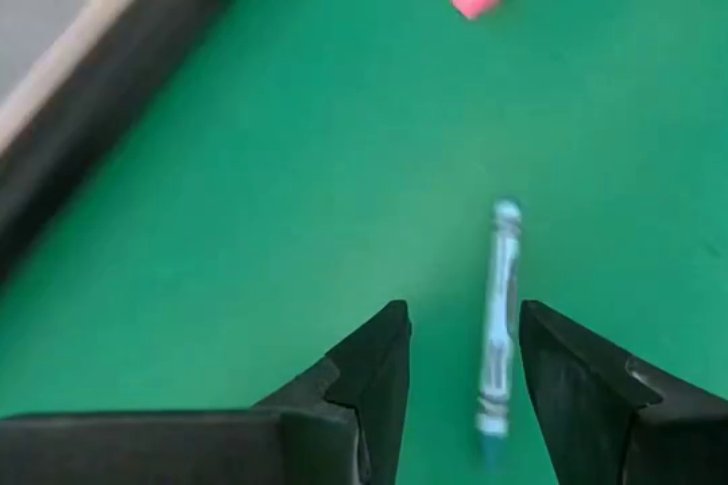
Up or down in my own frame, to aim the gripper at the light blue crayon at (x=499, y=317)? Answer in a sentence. To aim directly at the light blue crayon at (x=499, y=317), the end effector must shift, in its own frame, down.
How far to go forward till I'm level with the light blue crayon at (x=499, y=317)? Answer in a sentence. Counting only the direction the gripper points, the light blue crayon at (x=499, y=317) is ahead of the jaw tips by 41 mm.
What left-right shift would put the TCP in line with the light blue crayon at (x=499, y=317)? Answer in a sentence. Relative to the jaws, the side-to-side position of the light blue crayon at (x=499, y=317) is 16 mm right.
